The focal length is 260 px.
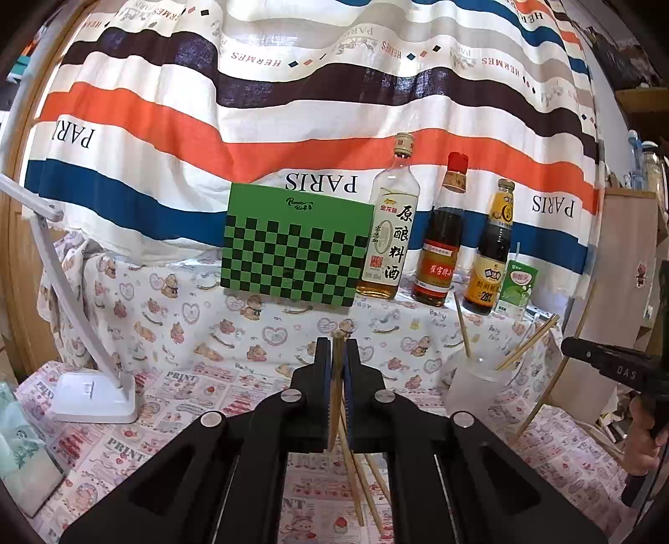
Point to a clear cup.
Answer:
(473, 385)

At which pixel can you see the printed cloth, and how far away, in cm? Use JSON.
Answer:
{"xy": [176, 410], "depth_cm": 24.7}

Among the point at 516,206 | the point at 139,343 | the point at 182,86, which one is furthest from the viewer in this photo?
the point at 516,206

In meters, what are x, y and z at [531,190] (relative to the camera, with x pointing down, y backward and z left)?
(-0.182, -0.384, -0.403)

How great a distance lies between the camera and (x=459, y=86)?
32.3 cm

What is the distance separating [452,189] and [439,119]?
0.122m

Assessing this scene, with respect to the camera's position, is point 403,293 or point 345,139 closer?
point 345,139

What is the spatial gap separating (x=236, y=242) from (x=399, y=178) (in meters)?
0.238

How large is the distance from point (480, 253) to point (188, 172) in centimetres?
48.2

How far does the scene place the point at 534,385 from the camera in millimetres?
446

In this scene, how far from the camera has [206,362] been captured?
0.350m

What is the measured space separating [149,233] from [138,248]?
0.031 m

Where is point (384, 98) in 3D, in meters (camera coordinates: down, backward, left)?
(-0.309, -0.355, -0.087)

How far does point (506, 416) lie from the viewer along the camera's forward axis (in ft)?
1.064

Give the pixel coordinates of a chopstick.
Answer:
(335,389)

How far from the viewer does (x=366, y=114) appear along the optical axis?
35.0cm

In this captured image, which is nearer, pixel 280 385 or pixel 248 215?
pixel 248 215

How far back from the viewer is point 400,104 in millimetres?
369

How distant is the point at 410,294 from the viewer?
0.426 meters

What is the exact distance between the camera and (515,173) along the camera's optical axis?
0.362 meters
